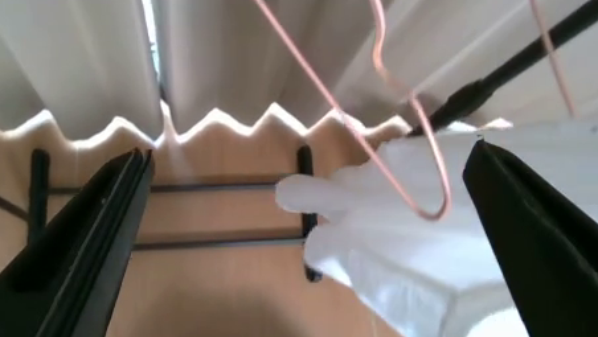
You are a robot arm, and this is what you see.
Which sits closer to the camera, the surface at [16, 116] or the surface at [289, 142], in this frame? the surface at [16, 116]
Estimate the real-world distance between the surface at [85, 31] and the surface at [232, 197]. 0.610m
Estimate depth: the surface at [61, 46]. 0.767m
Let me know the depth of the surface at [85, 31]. 0.736m
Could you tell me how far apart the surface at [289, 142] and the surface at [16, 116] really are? 0.734m
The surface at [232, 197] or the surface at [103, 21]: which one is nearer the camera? the surface at [103, 21]
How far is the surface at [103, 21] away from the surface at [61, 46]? 0.118m
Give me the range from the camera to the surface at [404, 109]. 1.215m
